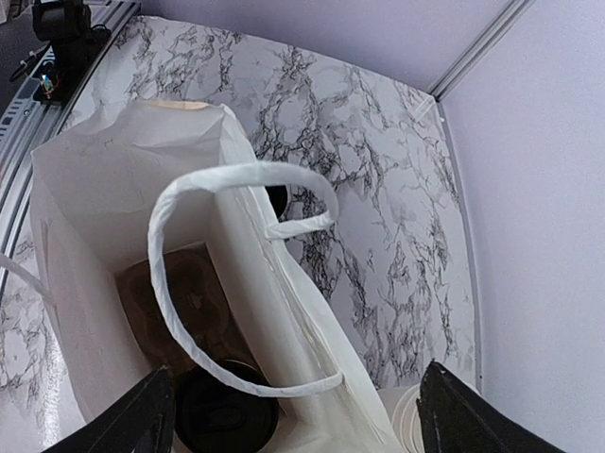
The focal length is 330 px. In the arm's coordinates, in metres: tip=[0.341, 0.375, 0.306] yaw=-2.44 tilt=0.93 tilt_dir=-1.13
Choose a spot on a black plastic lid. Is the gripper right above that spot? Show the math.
Black plastic lid: pixel (219, 417)
Spot straight below the gripper: (212, 370)
Offset right in the image ≈ -0.005 m (as if seen from straight overhead; perspective puts the point's pixel right of the landing spot)
Offset up in the image ≈ -0.037 m
Image right, in the arm's axes = (cos(yaw), sin(yaw)) = (cos(-2.44), sin(-2.44)) = (-0.764, -0.645)
Image up, in the arm's axes = (-sin(yaw), cos(yaw)) = (0.645, -0.764)
Move = offset right · image right + offset up · image up = -0.005 · (-0.764, -0.645) + (-0.037) · (0.645, -0.764) = (-0.020, 0.031) m
Target = tip + move = (0.341, 0.375) + (-0.020, 0.031) = (0.321, 0.406) m
Distance to move = √((-0.020)² + 0.031²) = 0.037 m
Lined up (within 0.02 m)? 0.037 ≥ 0.02, so no
